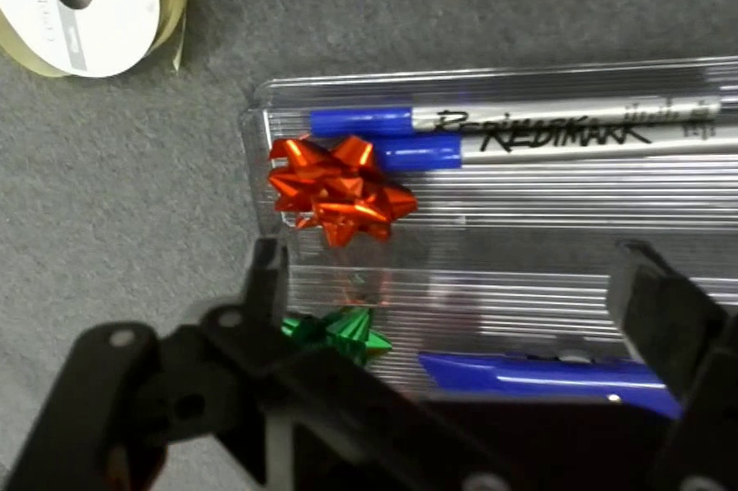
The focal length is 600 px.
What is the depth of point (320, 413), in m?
0.08
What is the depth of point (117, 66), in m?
0.28
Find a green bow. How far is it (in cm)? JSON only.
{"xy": [349, 334], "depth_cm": 27.7}
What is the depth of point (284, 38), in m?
0.27
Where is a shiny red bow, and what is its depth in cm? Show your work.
Pixel: (344, 190)
Edges: (277, 194), (408, 190)
Size in pixels = sqrt((408 - 277)^2 + (194 - 190)^2) = 131 px
Actual size: about 5.8 cm
Depth = focal length * actual size / size in pixels = 600 * 5.8 / 131 = 26.6 cm
